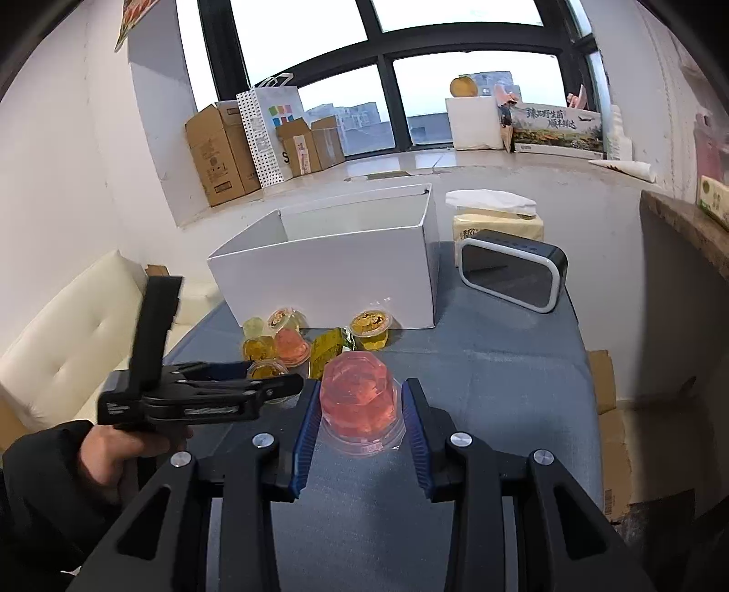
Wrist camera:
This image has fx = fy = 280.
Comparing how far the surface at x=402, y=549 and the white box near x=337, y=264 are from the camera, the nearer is the surface at x=402, y=549.
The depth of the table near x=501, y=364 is 0.238 meters.
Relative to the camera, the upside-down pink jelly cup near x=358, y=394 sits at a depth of 0.103 meters.
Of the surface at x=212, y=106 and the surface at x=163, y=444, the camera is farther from the surface at x=212, y=106.
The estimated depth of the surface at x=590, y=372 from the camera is 0.198 meters.
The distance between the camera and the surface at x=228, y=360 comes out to 0.338 meters.
